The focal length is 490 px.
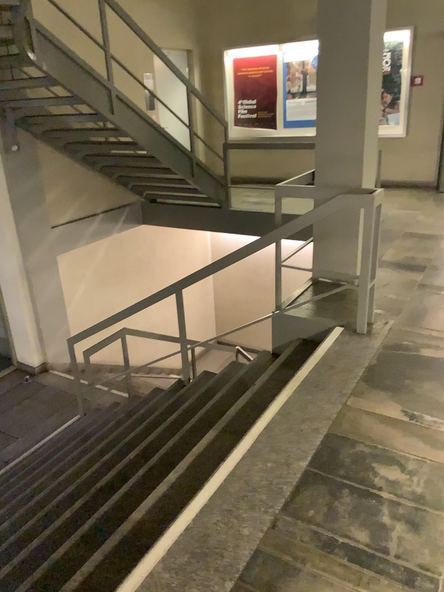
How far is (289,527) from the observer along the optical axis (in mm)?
1785

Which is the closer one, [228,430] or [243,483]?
[243,483]

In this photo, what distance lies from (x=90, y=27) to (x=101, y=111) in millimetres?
717

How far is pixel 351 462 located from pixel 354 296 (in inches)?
56.3

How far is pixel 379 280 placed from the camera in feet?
13.8

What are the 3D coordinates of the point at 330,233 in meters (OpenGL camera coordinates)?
(0.89, 0.46, -3.99)

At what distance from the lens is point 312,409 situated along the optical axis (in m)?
2.46

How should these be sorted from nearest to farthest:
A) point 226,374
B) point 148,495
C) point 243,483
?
point 243,483 → point 148,495 → point 226,374

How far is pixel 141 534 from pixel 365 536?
0.87m

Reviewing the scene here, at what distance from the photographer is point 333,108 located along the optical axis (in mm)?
3543

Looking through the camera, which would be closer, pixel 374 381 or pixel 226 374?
pixel 374 381

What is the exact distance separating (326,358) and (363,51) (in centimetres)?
215

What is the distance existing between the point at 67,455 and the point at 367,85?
3552mm

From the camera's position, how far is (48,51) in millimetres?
4066

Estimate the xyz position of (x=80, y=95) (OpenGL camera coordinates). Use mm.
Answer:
(-1290, 1792, -4520)

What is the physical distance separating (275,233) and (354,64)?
1.31m

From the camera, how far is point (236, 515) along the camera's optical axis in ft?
6.07

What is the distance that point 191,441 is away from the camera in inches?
105

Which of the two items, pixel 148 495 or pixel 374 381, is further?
pixel 374 381

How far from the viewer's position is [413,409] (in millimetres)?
2393

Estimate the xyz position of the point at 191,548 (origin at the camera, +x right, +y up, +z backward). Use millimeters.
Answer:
(-103, -912, -1732)

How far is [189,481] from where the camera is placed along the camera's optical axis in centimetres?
222

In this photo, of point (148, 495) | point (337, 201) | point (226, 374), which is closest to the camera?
point (148, 495)
